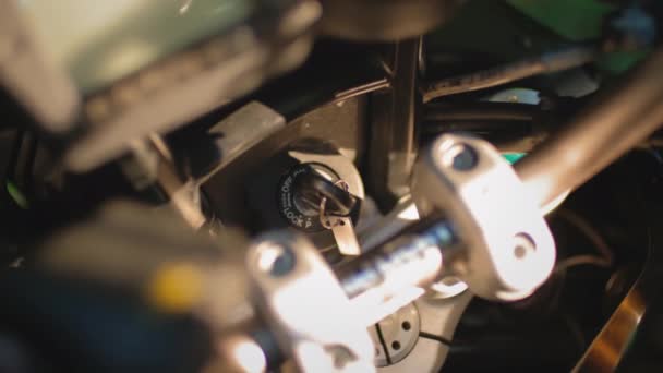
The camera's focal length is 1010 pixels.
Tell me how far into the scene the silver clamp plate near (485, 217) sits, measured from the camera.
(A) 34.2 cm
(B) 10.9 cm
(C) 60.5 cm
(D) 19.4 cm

A

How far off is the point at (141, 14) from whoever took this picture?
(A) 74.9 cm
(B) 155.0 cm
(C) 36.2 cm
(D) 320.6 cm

C

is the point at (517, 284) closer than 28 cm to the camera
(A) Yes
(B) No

B

